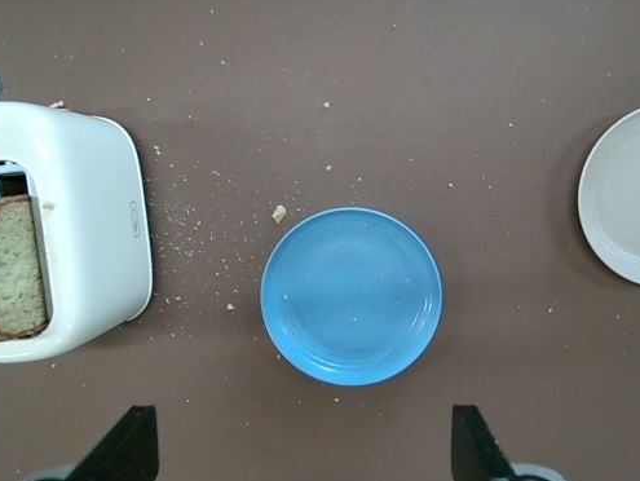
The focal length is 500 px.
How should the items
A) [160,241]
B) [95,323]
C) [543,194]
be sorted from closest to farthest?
[95,323]
[543,194]
[160,241]

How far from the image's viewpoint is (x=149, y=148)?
22.38 inches

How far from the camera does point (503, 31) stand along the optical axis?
527mm

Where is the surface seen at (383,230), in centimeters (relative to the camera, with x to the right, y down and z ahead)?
(7.0, -1.1, 54.6)

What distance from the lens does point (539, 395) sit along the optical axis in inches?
22.37

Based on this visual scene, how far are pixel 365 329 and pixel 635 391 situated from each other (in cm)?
31.7

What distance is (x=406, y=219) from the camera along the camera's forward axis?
0.557 metres

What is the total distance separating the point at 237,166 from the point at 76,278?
210mm

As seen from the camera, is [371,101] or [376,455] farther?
[376,455]

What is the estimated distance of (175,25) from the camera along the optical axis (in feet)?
1.809

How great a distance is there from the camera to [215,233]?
1.885 ft

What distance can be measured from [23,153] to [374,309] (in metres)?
0.370

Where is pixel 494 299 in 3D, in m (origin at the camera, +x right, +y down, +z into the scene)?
(0.197, 0.066, 0.560)

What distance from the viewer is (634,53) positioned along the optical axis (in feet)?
1.704

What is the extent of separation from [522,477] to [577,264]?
499 millimetres

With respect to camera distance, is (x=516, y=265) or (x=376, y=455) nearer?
(x=516, y=265)

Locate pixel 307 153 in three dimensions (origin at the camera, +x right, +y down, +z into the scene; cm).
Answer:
(-1.4, -9.7, 55.7)

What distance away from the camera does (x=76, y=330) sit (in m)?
0.438

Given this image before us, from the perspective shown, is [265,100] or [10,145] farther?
[265,100]

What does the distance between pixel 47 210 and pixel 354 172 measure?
30.2 centimetres

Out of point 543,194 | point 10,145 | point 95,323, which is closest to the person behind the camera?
point 10,145

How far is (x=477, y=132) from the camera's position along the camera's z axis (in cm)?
54.1

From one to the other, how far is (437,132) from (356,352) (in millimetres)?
262
